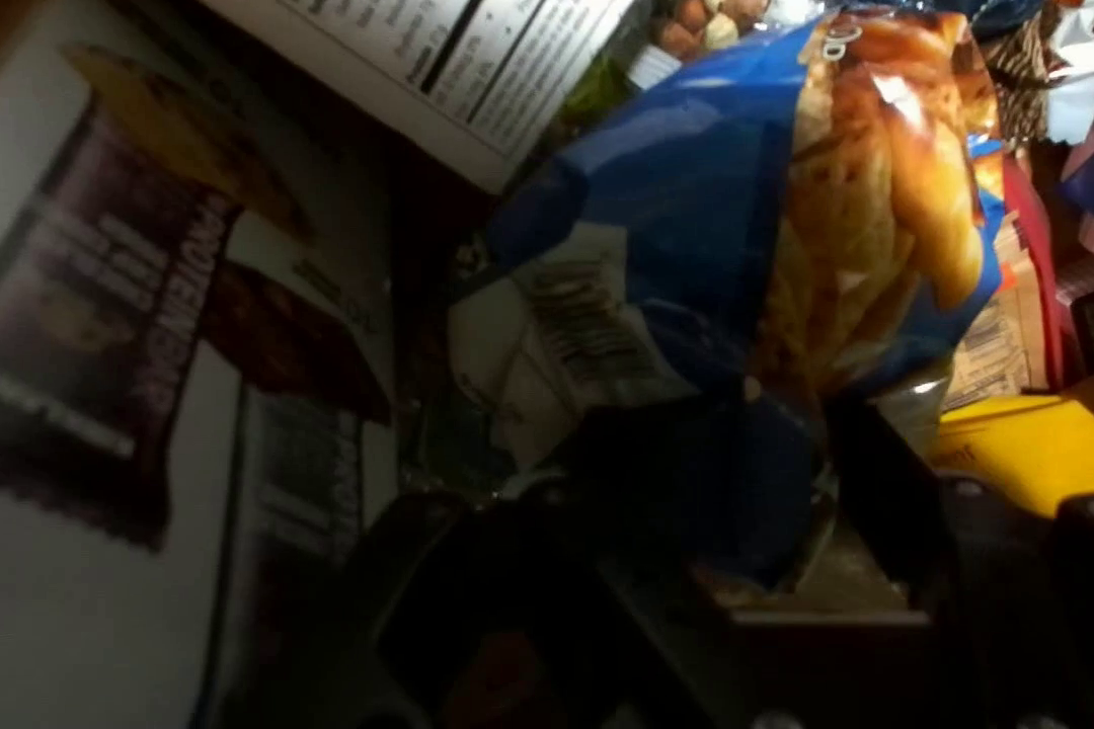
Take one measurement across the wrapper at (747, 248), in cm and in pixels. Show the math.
True span ≈ 8.2 cm
Edges: (593, 131), (910, 372)
Apparent span = √((910 - 593)² + (372 - 131)²) = 398 px
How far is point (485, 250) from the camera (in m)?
0.147
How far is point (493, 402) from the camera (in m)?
0.146
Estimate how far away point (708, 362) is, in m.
0.133
